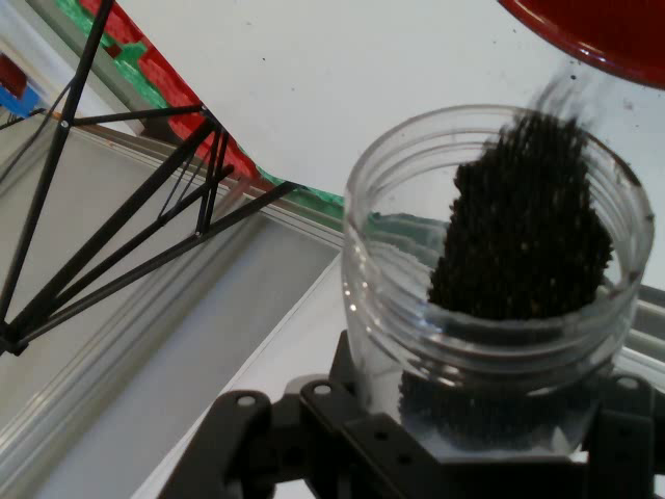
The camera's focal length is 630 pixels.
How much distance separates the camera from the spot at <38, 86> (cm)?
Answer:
Around 174.0 cm.
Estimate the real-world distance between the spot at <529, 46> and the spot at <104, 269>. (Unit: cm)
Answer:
Somewhere around 80.2 cm.
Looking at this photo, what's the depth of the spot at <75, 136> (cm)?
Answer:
About 229.0 cm from the camera.
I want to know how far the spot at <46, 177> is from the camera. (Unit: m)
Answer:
About 0.889 m.
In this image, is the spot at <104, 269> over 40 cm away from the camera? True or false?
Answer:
true
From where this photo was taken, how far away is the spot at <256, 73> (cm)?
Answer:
60.3 cm, roughly.
